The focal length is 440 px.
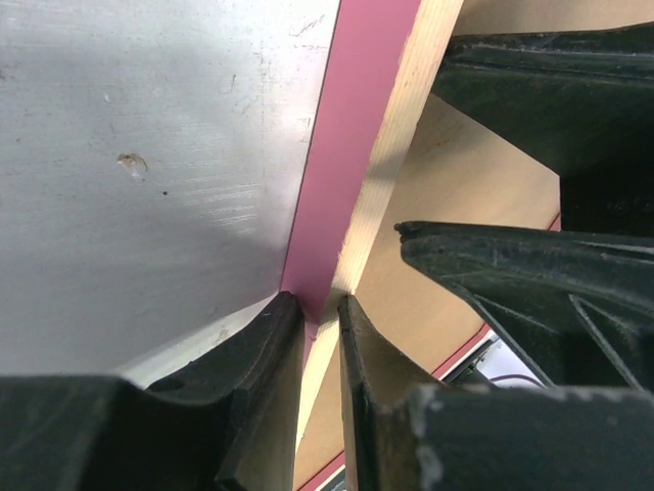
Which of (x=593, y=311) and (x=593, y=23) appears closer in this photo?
(x=593, y=311)

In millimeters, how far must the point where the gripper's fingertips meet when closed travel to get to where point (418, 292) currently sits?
112

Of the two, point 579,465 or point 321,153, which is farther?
point 321,153

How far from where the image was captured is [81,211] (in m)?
0.085

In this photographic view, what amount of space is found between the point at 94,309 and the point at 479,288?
0.311 ft

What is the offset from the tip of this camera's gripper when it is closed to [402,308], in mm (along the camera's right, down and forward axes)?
(45, 16, 96)

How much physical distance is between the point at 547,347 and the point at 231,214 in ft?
0.333

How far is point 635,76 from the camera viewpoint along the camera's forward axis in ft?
0.358

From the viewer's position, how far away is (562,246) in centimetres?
9.3

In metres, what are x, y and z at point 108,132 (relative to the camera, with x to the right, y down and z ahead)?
(-0.039, -0.020, 0.079)

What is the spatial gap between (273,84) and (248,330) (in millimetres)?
57

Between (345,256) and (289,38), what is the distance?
2.38 inches

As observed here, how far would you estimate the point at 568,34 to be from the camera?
111 millimetres

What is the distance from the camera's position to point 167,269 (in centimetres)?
11.0

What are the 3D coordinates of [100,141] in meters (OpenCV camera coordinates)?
(-0.040, -0.018, 0.079)

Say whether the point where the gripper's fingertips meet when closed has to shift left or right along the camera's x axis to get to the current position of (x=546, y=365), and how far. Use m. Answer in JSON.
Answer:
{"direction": "right", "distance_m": 0.070}

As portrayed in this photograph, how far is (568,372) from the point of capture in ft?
0.431

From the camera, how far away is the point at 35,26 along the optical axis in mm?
63

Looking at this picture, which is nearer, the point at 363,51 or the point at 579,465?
the point at 579,465

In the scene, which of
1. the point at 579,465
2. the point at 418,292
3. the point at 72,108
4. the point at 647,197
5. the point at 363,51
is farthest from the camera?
the point at 418,292

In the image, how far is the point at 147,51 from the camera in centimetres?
7.5

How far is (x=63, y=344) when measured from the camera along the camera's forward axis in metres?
0.101

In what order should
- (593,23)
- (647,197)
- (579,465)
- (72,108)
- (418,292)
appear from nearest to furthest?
(579,465) < (72,108) < (647,197) < (593,23) < (418,292)

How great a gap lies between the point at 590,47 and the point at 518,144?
4.2 centimetres

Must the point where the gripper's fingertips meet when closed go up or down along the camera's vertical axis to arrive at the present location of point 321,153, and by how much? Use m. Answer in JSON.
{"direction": "up", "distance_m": 0.043}

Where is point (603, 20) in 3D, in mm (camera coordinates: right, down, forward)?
(124, -100, 195)

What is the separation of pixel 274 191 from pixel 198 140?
3.1 centimetres
